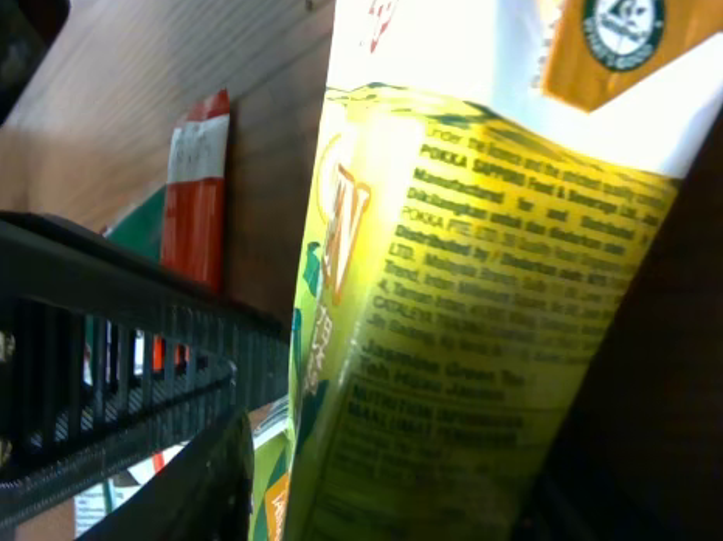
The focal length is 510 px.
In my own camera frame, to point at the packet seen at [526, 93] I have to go up.
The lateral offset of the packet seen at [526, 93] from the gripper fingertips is 2 centimetres to the right.
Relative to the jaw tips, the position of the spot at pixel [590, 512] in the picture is lower.
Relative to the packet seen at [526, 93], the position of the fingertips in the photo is lower.
